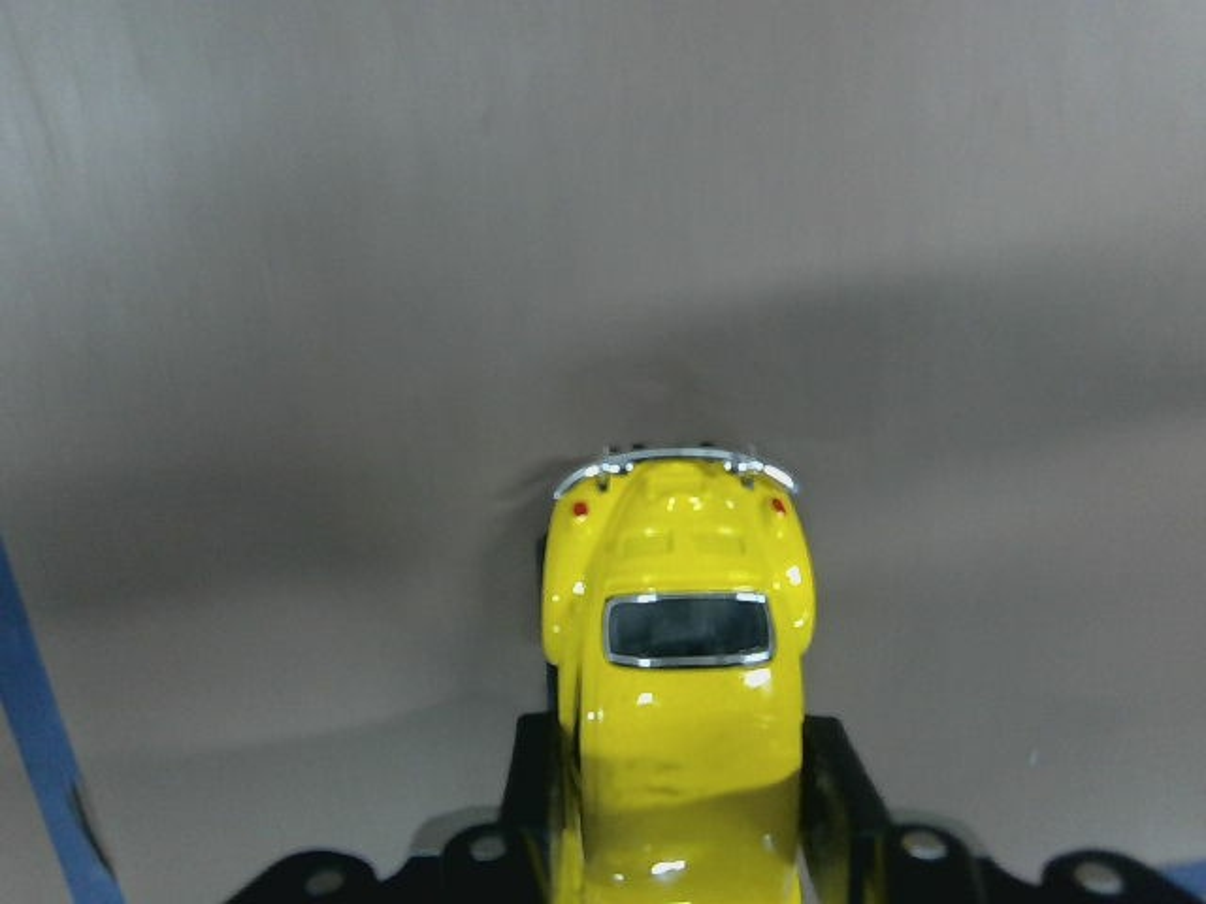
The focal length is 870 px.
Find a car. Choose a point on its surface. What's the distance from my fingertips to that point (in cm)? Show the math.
Where the fingertips would meet: pixel (675, 768), depth ~ 16.0 cm
Car: pixel (675, 588), depth ~ 13.8 cm
Forward = object depth - fingertip depth = 13.8 - 16.0 = -2.2 cm
Right of the fingertips ~ -0.2 cm
Down from the fingertips ~ -3.7 cm
Straight-line distance = sqrt(forward**2 + right**2 + down**2) = sqrt((-2.2)**2 + (-0.2)**2 + (-3.7)**2) = 4.3 cm
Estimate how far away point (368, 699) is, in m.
0.17
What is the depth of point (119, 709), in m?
0.17
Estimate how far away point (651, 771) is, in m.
0.13
